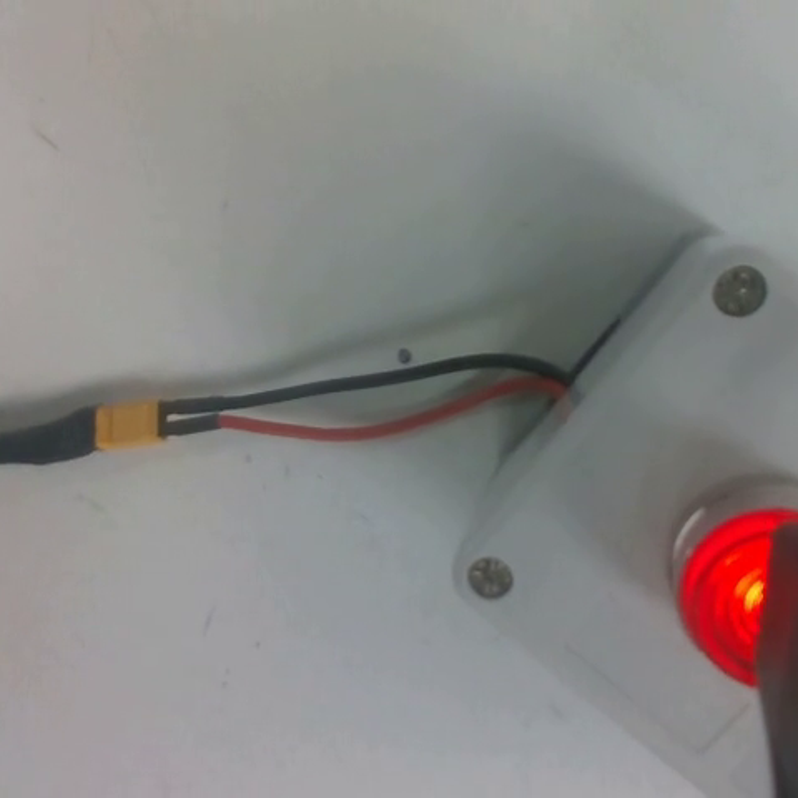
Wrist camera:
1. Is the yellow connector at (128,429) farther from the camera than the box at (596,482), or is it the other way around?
Ranking the yellow connector at (128,429) and the box at (596,482) by depth, the farther comes out as the yellow connector.
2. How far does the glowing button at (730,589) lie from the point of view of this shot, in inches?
Seen from the camera, the glowing button at (730,589) lies at a depth of 5.6 in.
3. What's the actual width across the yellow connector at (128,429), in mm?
Edge to edge, the yellow connector at (128,429) spans 15 mm.
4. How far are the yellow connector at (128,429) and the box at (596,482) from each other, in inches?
The direct distance between the yellow connector at (128,429) and the box at (596,482) works out to 5.0 in.
